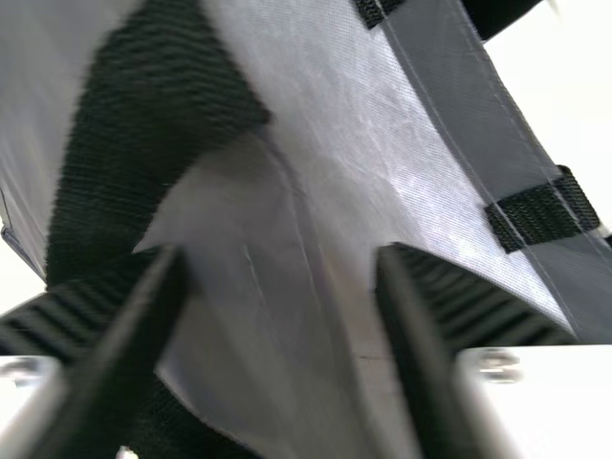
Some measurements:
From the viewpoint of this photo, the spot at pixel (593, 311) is 16.0 cm away.
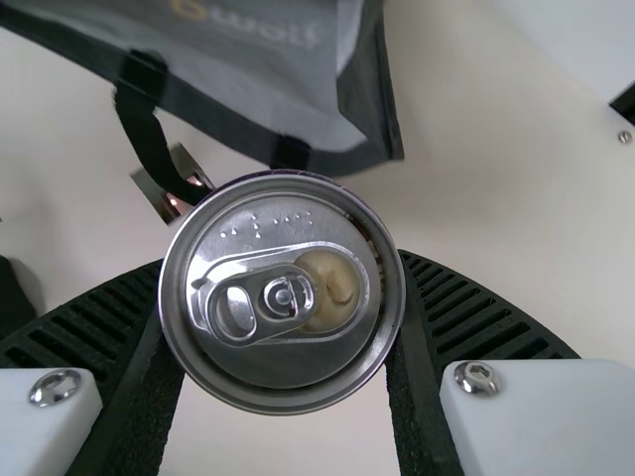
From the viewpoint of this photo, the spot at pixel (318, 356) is 8.8 cm away.
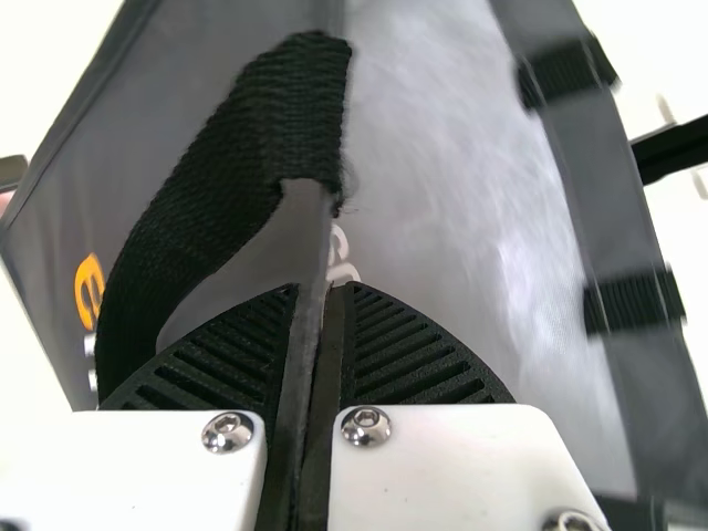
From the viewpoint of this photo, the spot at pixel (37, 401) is 37.5 cm away.
